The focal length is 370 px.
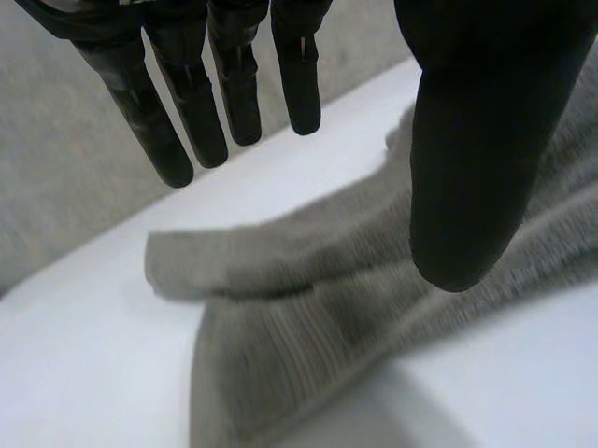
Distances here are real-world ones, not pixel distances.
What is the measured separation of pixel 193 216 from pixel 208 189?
0.280 ft

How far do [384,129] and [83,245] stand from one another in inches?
22.06

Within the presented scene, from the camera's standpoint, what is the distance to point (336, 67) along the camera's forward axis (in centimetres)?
75.3

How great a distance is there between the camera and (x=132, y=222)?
66.0 centimetres

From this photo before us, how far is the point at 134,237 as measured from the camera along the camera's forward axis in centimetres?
60.1

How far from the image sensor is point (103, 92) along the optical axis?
1.978 ft

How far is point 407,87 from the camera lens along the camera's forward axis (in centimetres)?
64.9

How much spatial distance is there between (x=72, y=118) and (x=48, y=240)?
0.218m

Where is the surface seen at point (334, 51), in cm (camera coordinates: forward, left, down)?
(74.0, -6.9, -35.6)

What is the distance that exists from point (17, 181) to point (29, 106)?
0.123 meters

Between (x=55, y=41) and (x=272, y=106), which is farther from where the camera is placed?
(x=272, y=106)

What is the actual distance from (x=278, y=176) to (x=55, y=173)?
0.383 metres

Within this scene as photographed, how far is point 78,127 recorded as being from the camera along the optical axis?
1.985 feet

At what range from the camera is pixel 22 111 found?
22.42 inches

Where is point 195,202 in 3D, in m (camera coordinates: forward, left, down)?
(0.620, 0.176, -0.042)

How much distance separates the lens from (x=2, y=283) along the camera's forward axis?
62.8 centimetres

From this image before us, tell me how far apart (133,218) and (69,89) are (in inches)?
9.19

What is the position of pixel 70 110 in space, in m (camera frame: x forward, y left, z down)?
(0.593, 0.374, -0.191)

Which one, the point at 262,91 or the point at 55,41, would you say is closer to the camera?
the point at 55,41

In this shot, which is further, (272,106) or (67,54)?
(272,106)

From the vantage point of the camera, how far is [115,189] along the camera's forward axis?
657mm
